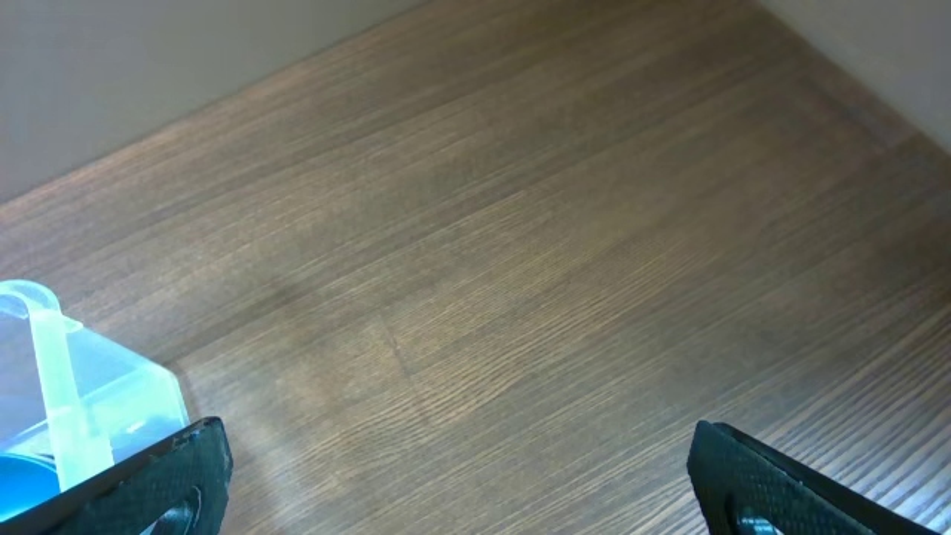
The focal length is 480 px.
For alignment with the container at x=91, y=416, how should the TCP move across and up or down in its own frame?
Left: 19.6 centimetres and down: 10.2 centimetres.
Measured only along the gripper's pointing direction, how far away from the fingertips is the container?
11.8 centimetres.
